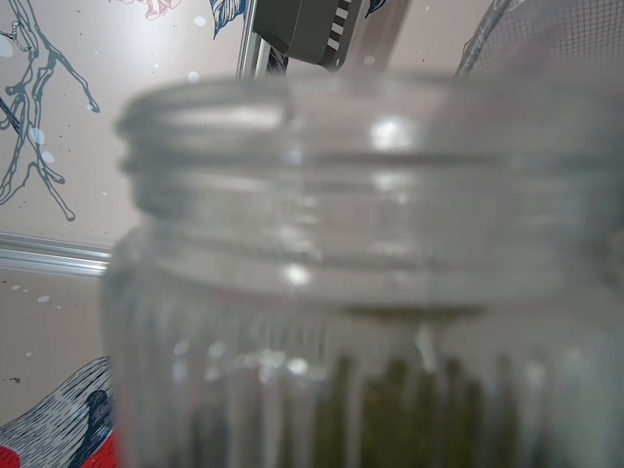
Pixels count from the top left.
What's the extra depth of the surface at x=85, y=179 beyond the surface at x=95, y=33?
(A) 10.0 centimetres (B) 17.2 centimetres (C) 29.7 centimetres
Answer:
A
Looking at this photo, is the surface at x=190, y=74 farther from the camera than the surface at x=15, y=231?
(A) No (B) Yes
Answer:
A
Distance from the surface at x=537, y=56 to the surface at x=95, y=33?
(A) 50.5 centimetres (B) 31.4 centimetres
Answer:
A
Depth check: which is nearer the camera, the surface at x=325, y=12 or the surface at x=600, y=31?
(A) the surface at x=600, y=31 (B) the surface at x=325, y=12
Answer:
A
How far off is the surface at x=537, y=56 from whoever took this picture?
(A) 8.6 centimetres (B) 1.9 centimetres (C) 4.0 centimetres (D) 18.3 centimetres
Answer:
D
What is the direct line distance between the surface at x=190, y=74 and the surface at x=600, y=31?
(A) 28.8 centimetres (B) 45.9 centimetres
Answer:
B
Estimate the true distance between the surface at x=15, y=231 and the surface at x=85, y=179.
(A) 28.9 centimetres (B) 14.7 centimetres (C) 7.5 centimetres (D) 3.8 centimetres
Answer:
B
